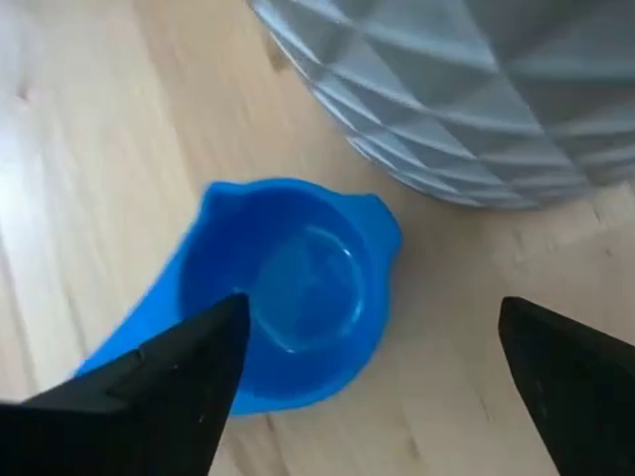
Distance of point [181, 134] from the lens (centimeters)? Approx. 17.4 centimeters.
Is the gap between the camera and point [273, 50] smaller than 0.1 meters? No.
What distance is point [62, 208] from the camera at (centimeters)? Approx. 18.8 centimeters.
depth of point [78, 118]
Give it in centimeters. Approx. 18.9 centimeters.
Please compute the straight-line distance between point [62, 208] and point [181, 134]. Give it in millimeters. Approx. 63 millimeters.
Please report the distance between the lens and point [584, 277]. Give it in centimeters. Approx. 13.1 centimeters.
